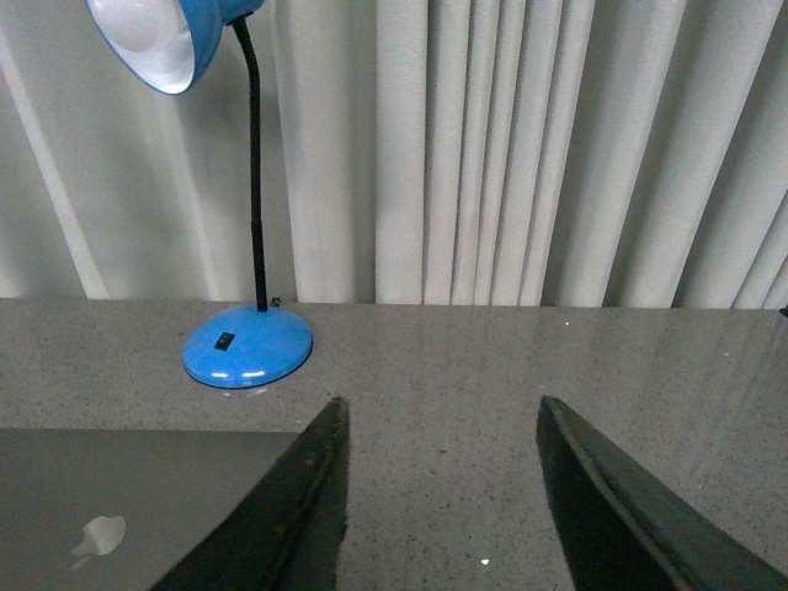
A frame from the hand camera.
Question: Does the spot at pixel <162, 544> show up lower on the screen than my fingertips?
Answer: Yes.

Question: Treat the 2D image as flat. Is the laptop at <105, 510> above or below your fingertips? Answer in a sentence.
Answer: The laptop at <105, 510> appears below the fingertips in the 2D image.

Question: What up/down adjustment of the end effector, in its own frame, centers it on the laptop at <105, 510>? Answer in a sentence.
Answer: To line the gripper up with the laptop at <105, 510> in its own frame, it must move 24.2 cm down.

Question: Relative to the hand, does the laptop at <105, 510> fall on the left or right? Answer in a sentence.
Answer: With respect to the fingers, the laptop at <105, 510> is located on the left.

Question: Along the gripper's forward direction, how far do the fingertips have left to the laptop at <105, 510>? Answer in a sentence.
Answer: Along the tool axis, the laptop at <105, 510> sits beyond the tool tip by 15.5 cm.

